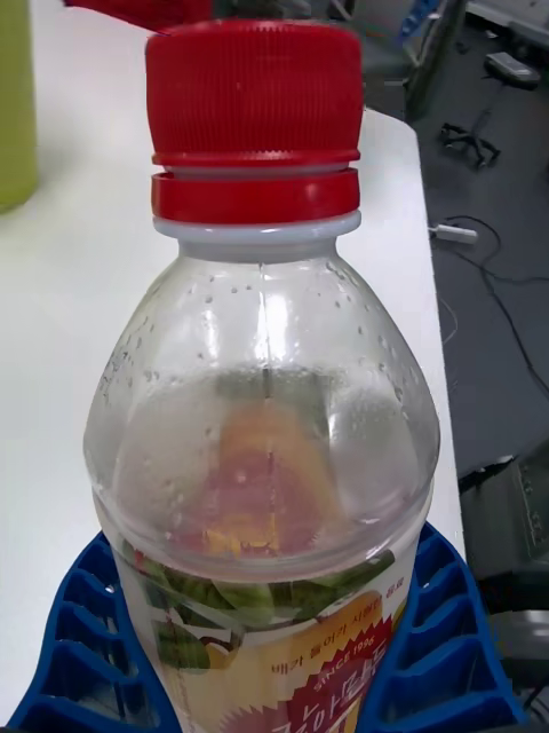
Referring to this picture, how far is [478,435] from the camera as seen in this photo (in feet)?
4.75

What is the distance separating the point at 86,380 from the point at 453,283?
188.9 cm

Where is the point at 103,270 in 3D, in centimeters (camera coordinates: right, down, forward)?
(-14.5, -8.4, 38.4)

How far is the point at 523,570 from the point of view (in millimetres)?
436

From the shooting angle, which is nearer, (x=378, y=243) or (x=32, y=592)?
(x=32, y=592)

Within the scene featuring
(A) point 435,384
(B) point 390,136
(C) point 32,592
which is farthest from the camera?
(B) point 390,136

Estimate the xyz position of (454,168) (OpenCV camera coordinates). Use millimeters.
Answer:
(1043, -1146, 2561)

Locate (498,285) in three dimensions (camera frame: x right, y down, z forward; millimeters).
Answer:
(998, -368, 1981)

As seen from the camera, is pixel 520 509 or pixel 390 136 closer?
pixel 520 509

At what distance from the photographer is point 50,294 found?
1.161ft

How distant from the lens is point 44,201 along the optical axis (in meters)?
0.41

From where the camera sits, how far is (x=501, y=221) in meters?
2.32

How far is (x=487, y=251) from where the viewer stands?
2.13 metres

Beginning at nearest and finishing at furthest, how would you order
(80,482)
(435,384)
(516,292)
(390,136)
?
1. (80,482)
2. (435,384)
3. (390,136)
4. (516,292)

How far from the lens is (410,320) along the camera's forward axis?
0.46 metres

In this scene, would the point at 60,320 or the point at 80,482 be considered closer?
the point at 80,482

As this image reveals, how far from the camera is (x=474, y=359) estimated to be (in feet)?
5.48

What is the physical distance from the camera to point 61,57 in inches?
22.53

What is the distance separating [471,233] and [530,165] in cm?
113.4

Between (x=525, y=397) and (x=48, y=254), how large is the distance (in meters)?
1.64

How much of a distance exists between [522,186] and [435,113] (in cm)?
82.5

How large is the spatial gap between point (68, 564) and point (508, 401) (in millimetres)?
1619

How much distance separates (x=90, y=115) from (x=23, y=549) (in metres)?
0.48
